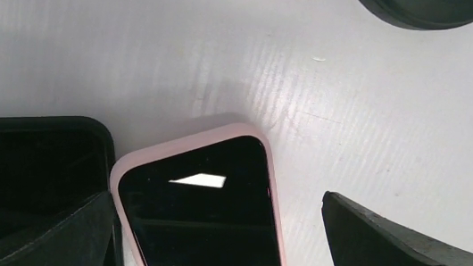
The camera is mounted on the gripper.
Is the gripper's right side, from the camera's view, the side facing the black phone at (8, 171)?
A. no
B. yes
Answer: A. no
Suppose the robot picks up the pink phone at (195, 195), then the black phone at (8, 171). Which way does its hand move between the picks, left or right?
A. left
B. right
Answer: A. left
